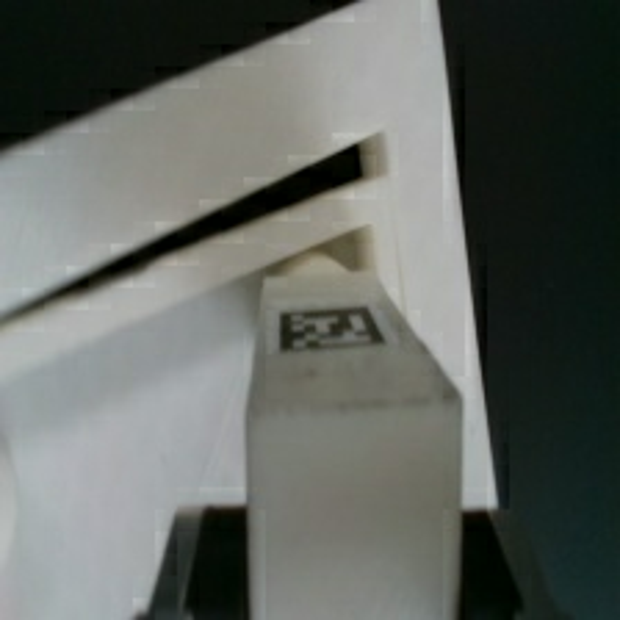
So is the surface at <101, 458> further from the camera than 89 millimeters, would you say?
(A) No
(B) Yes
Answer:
(B)
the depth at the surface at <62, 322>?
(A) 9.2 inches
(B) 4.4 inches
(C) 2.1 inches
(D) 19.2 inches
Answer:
(B)
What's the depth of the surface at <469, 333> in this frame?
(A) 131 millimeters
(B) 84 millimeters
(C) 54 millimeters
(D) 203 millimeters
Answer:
(A)
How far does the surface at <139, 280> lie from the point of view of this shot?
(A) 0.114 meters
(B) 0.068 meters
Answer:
(A)
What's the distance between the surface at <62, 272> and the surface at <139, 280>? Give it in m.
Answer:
0.019 meters
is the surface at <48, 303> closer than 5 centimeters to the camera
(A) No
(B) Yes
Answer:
(A)
